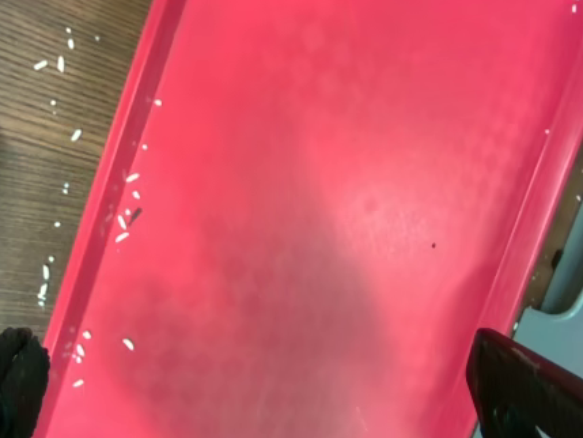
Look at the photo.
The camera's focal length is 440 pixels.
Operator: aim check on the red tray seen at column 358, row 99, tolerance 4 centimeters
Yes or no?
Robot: No.
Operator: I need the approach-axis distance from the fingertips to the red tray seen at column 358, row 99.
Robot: 6.5 inches.
